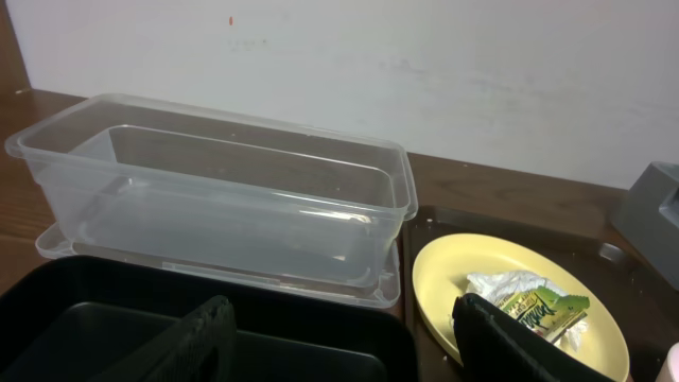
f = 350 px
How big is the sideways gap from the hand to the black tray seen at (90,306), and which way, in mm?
Maybe 193 millimeters left.
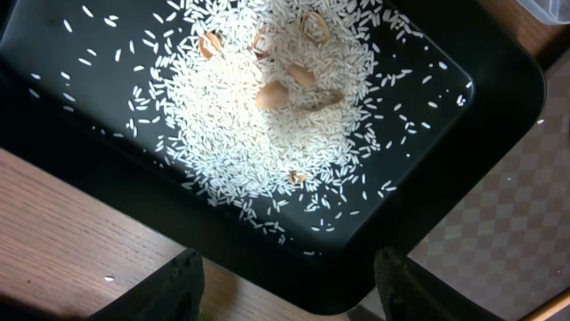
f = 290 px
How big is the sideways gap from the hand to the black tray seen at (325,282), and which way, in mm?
Maybe 28 millimeters right.
